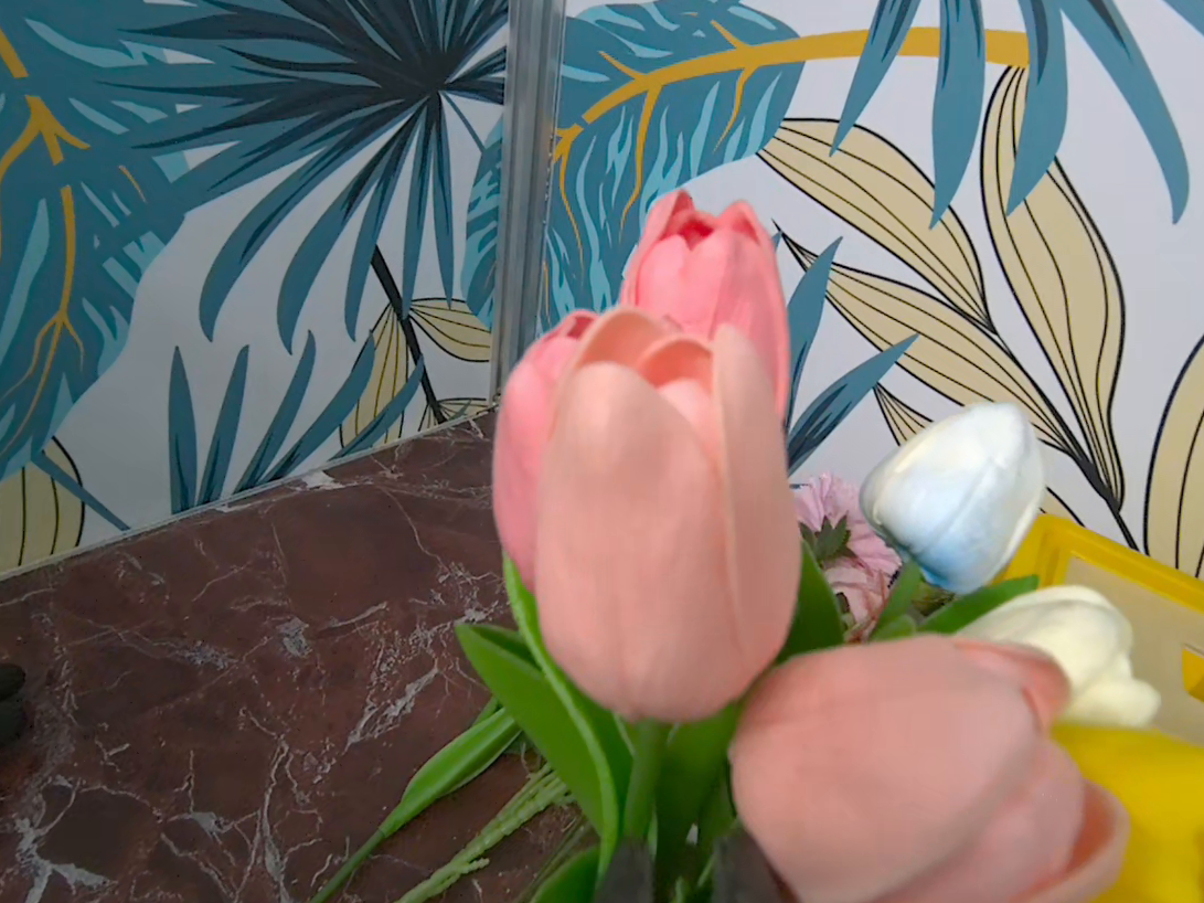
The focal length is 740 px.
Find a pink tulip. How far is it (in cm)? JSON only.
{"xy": [704, 275], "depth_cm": 12.8}
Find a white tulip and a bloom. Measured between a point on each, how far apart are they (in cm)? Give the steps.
White tulip: pixel (955, 491), depth ≈ 16.1 cm
Bloom: pixel (668, 555), depth ≈ 7.9 cm
Difference in the image plane ≈ 6.0 cm
Depth difference = 16.1 − 7.9 = 8.2 cm
Straight-line distance = √(difference in the image plane² + depth difference²) = √(6.0² + 8.2²) = 10.2 cm
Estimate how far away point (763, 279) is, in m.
0.131
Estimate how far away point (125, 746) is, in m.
0.390
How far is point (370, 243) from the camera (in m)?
0.617
